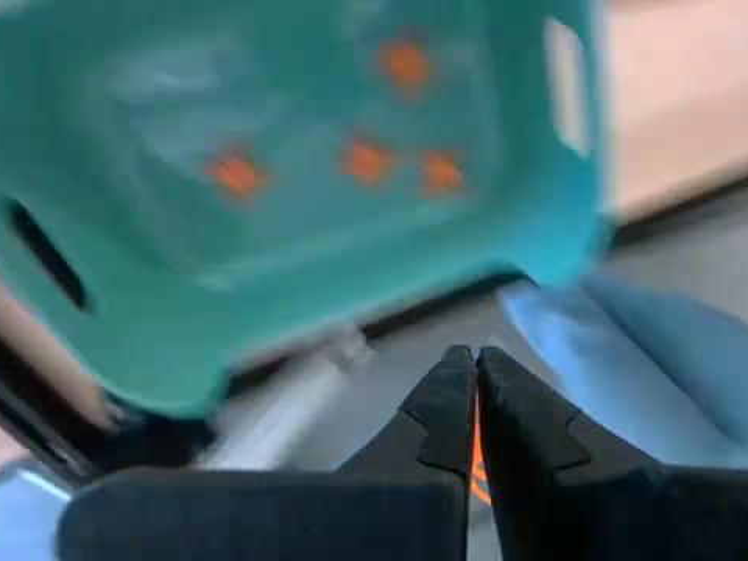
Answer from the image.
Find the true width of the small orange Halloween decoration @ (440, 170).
0.020m

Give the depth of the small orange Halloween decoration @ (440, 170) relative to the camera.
0.252m

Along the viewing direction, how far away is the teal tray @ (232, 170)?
0.230m

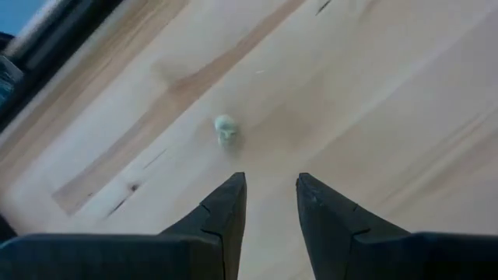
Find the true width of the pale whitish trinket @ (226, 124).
0.016m

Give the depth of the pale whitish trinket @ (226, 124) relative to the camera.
0.188m

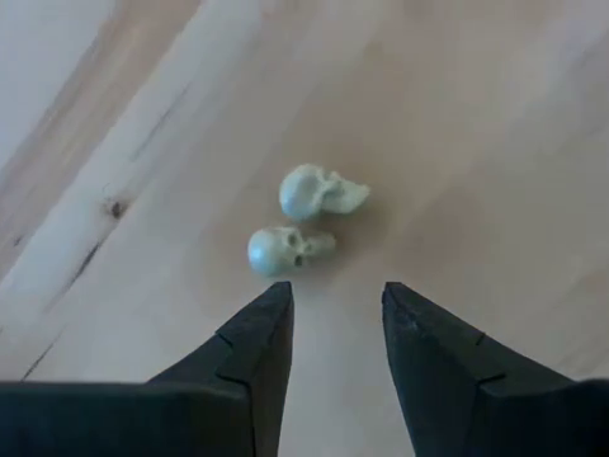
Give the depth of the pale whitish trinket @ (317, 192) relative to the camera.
0.119m

